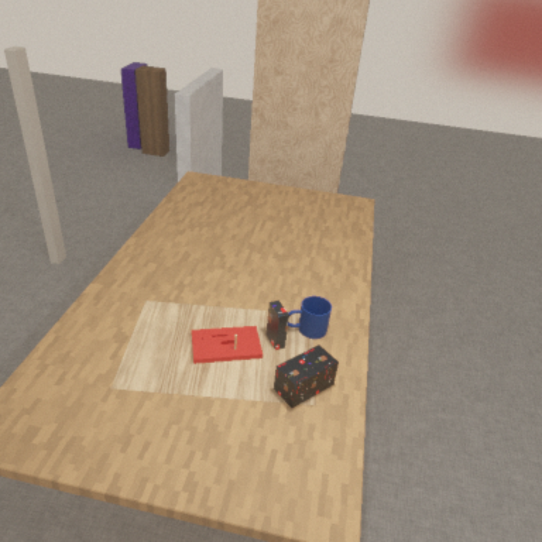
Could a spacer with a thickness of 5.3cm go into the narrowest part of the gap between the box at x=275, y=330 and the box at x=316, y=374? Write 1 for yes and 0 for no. 1
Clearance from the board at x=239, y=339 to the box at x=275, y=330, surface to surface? About 2.2cm
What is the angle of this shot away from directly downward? About 55°
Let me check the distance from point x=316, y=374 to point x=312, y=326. About 18.9cm
